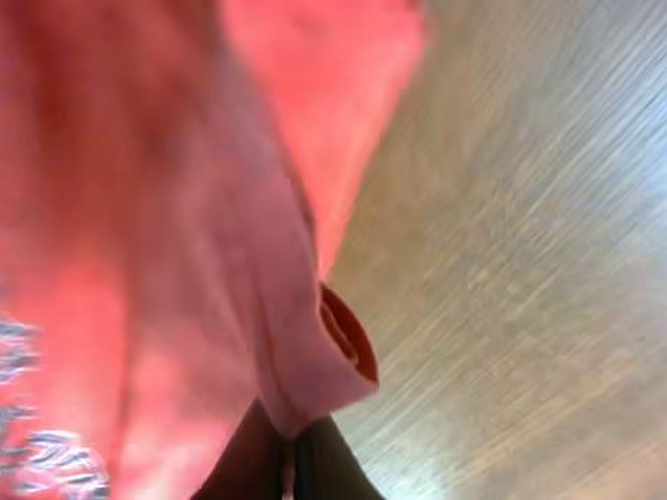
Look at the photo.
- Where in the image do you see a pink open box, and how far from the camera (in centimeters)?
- No pink open box in view, so I can't say.
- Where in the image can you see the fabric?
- (124,209)
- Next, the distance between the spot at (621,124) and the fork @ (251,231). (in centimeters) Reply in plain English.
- The camera can't see the fork from here.
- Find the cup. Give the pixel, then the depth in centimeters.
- I can't tell, because I don't see any cup.
